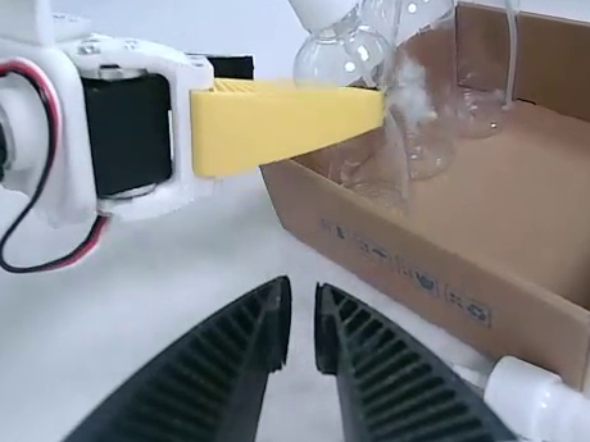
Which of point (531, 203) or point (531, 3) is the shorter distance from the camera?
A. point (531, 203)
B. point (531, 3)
A
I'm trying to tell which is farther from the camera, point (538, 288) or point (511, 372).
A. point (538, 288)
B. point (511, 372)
B
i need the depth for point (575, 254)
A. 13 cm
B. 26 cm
B
